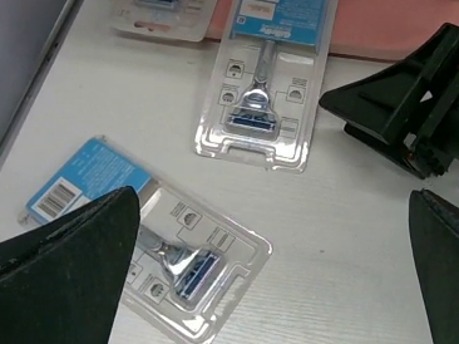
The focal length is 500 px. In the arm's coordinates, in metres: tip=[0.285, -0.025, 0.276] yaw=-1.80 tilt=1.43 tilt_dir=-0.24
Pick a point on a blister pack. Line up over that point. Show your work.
Blister pack: at (257, 118)
Where the gripper would land: (273, 339)
Offset right in the picture ≈ -0.020 m
Offset up in the picture ≈ 0.188 m
Picture right, in the arm's axes = (cos(yaw), sin(yaw)) = (cos(-1.80), sin(-1.80)) = (-0.227, -0.974)
Picture up, in the arm's axes = (-sin(yaw), cos(yaw)) = (0.974, -0.227)
Move = offset right * picture right + offset up * picture up = -0.020 * (-0.227, -0.974) + 0.188 * (0.974, -0.227) = (0.188, -0.023) m
New position = tip + move = (0.285, -0.025) + (0.188, -0.023) = (0.473, -0.048) m
Distance to move = sqrt(0.188^2 + (-0.023)^2) = 0.189 m
Lined up before moving (within 0.02 m)? 0.189 >= 0.02, so no
